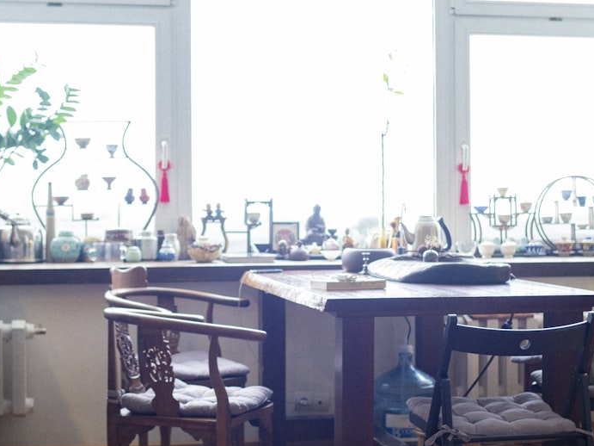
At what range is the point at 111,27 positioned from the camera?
474 cm

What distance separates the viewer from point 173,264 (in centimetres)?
443

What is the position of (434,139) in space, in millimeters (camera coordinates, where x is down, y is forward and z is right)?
(-442, 5025, 733)

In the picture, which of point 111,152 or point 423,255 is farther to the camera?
point 111,152

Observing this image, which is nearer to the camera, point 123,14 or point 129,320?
point 129,320

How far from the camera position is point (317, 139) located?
4.92 meters

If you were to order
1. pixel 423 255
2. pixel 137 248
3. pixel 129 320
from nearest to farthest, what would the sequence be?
pixel 129 320
pixel 423 255
pixel 137 248

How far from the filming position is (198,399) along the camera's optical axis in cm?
304

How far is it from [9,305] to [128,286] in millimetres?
896

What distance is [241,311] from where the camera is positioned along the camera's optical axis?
4560 millimetres

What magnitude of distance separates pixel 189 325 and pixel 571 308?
3.91 feet

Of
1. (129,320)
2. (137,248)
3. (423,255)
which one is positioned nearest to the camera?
(129,320)

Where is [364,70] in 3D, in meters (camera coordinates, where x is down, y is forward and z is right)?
(-0.81, 4.97, 0.35)

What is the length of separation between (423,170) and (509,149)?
497 mm

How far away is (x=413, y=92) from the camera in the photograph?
5034mm

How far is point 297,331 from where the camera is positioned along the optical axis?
454cm

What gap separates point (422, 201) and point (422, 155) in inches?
9.8

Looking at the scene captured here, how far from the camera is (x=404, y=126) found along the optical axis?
198 inches

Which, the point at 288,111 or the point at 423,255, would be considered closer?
the point at 423,255

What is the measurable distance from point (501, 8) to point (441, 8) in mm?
340

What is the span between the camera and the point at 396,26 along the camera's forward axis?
5.02 m

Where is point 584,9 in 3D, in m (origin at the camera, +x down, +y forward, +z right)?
(-1.17, 5.14, 1.57)

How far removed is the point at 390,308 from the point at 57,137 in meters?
2.37
